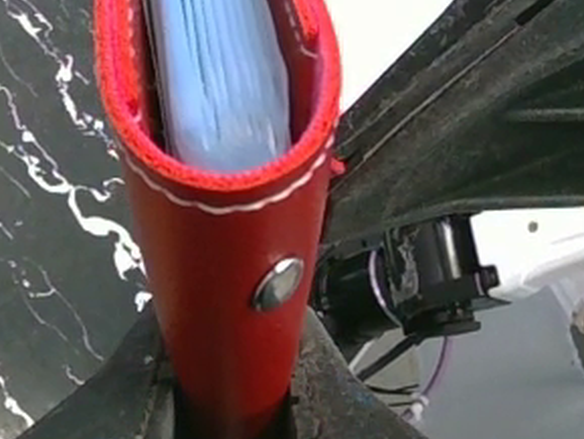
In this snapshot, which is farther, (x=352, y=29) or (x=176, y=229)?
(x=352, y=29)

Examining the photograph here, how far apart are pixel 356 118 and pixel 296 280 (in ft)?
0.210

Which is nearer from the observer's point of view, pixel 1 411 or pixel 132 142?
pixel 132 142

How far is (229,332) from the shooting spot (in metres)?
0.092

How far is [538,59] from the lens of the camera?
13.8 cm

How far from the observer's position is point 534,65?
138 millimetres

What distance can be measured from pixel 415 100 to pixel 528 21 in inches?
0.85

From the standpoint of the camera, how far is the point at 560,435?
0.809m

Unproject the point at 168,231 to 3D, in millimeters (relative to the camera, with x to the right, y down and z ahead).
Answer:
(-12, 1, 82)

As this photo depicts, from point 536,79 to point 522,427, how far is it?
2.231ft

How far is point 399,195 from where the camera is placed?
151 millimetres

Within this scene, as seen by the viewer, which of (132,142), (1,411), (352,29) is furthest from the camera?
(352,29)

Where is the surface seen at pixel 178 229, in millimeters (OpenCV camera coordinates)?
(-11, 1, 81)

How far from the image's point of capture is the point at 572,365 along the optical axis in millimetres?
859

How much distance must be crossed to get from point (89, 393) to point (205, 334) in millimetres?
15

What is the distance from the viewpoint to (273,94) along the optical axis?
87mm

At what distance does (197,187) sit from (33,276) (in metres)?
0.458

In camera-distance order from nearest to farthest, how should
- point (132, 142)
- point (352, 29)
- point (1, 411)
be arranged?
point (132, 142) < point (1, 411) < point (352, 29)

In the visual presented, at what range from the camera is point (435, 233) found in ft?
1.835

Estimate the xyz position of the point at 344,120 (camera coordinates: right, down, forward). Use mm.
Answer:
(9, -17, 150)

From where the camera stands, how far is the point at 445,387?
28.38 inches

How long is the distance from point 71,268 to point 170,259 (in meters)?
0.459
